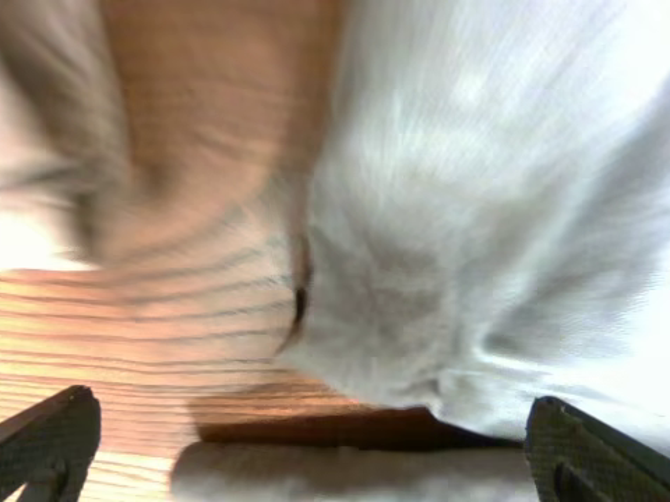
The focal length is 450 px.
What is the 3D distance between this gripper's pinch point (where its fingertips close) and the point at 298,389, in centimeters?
5.6

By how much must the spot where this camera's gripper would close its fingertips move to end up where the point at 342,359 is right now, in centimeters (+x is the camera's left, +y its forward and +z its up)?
(-0.7, 4.6, 0.0)

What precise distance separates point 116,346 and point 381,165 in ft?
0.333

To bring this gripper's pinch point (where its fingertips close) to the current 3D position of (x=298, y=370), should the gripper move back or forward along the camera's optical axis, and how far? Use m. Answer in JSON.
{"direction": "forward", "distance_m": 0.049}

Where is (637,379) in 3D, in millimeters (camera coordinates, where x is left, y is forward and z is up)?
(-91, 139, -39)

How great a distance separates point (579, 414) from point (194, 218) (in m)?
0.095

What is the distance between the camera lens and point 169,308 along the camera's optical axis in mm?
133

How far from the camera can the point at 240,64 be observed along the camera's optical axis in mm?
97

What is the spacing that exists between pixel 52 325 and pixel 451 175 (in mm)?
127

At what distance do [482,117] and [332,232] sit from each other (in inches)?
1.75

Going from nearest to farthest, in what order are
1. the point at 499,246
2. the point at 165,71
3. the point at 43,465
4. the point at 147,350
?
the point at 43,465, the point at 165,71, the point at 499,246, the point at 147,350

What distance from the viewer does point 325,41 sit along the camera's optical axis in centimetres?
9.4

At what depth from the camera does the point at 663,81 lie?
9.7cm

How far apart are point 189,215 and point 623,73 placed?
0.104 meters

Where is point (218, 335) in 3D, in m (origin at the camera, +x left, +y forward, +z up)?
(0.036, 0.138, -0.026)

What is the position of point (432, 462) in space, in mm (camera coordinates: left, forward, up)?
(-33, 154, -71)

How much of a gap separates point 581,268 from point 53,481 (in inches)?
5.08

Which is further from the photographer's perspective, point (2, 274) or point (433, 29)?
point (2, 274)

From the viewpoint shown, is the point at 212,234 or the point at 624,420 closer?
the point at 212,234

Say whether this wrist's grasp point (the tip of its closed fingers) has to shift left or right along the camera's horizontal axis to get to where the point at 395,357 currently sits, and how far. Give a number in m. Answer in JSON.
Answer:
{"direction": "right", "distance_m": 0.024}

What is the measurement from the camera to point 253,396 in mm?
152

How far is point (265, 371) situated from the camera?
5.72 inches

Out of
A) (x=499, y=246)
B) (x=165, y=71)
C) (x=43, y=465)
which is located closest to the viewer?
(x=43, y=465)

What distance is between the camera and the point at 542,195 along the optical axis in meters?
0.111

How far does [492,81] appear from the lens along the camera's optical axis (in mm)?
98

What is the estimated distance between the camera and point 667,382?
14.0 cm

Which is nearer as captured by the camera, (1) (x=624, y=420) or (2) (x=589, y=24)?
(2) (x=589, y=24)
